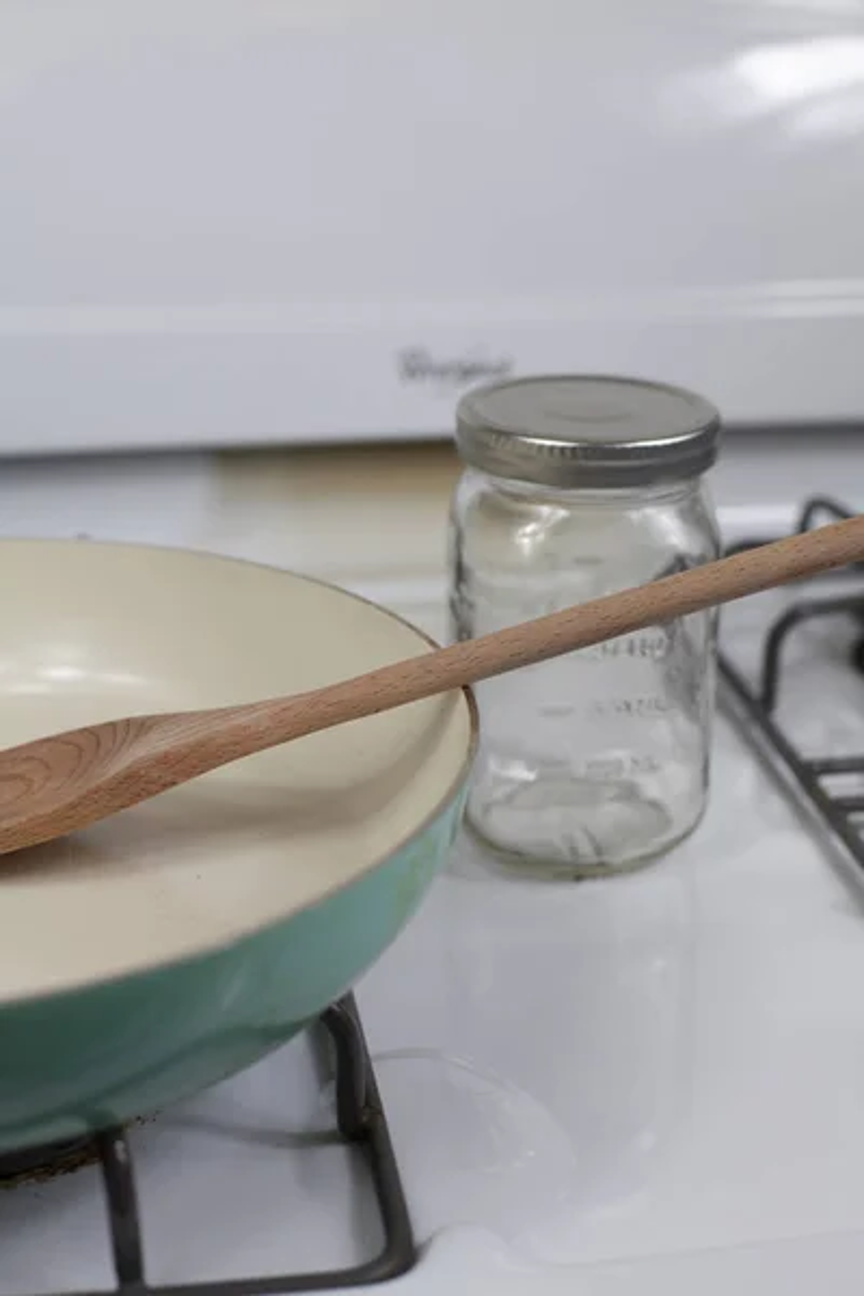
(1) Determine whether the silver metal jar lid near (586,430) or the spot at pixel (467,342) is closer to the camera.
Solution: the silver metal jar lid near (586,430)
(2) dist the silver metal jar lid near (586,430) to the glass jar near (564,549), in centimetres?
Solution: around 6.4 centimetres
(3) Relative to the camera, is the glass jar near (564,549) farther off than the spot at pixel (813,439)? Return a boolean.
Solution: false
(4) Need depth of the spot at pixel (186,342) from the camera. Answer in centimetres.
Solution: around 83.3 centimetres
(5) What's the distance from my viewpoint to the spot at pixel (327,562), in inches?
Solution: around 34.7 inches
